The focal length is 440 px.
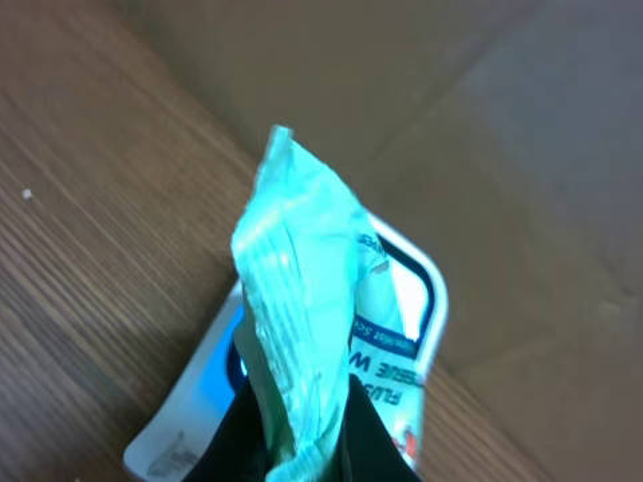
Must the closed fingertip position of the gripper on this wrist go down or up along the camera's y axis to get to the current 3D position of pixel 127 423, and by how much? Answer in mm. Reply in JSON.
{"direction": "down", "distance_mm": 42}

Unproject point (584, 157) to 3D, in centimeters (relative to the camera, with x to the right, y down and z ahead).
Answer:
(12.4, -4.0, 20.4)

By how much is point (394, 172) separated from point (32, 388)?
0.685 ft

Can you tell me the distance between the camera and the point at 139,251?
0.221 m

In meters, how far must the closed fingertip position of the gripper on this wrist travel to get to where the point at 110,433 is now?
0.123

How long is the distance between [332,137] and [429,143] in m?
0.062

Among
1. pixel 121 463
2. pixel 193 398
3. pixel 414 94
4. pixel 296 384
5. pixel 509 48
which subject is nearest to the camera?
pixel 296 384

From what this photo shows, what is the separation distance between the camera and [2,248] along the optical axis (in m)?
0.187

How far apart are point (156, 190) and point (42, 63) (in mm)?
101

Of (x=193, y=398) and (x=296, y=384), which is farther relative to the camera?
(x=193, y=398)

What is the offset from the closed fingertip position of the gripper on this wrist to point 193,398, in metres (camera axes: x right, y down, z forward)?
(-0.040, 0.017, 0.046)

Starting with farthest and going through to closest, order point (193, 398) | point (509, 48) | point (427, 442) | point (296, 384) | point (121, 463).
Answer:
point (427, 442) → point (509, 48) → point (121, 463) → point (193, 398) → point (296, 384)

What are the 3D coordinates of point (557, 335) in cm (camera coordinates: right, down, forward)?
(13.9, 5.5, 25.5)

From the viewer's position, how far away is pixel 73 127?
0.776 feet

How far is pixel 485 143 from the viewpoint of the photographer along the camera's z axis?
0.226 metres

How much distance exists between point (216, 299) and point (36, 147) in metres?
0.121

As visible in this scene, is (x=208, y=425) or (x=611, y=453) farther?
(x=611, y=453)

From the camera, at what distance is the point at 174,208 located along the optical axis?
245 mm

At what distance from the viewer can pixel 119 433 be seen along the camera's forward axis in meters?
0.176

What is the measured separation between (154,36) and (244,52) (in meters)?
0.080

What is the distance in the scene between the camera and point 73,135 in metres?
0.234

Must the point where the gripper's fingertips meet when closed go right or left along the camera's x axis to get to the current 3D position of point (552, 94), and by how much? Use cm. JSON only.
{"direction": "right", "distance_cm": 10.8}

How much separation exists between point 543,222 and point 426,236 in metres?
0.067

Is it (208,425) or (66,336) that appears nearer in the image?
(208,425)

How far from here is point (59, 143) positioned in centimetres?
22.7

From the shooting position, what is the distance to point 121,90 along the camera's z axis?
0.884 ft

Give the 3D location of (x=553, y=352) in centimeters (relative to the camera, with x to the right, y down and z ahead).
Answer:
(14.0, 6.7, 26.2)
